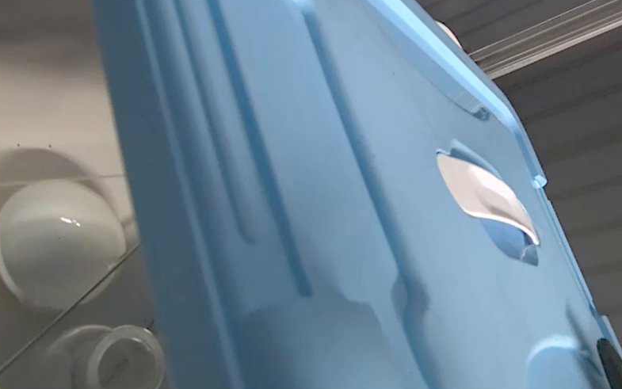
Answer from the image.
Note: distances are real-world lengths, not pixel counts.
**Measure the point at column 613, row 202 to the point at column 553, row 5, straight line. A rough figure will do.**
~11 inches

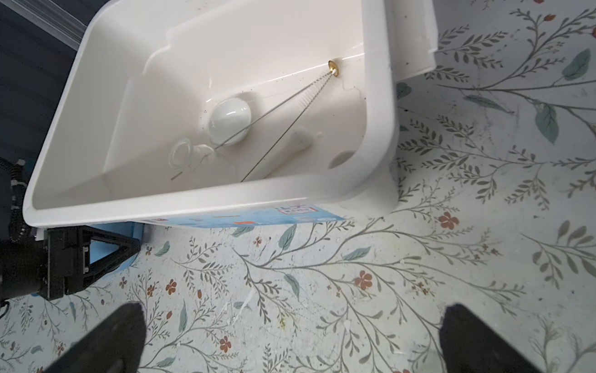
**Measure the point at column 77, row 278 to the point at column 560, row 175, straight line. A rough figure will do.**
~18 inches

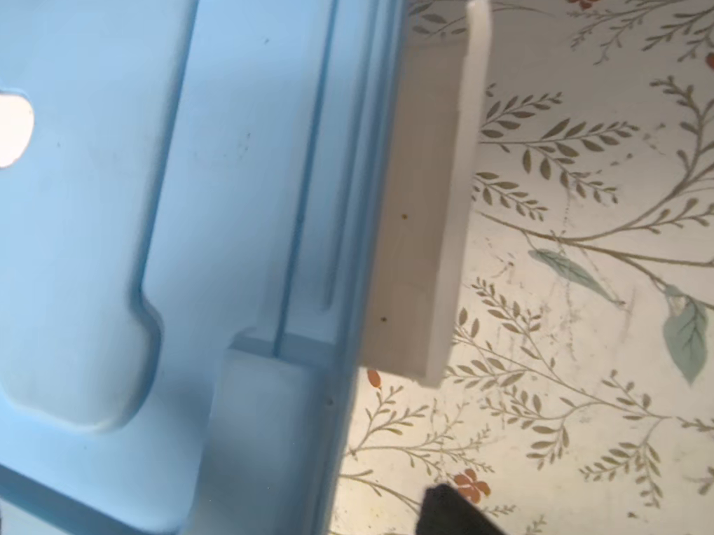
**Measure the point at column 629, row 19 to the point at column 25, row 294, straight line. A rough figure will do.**
~12 inches

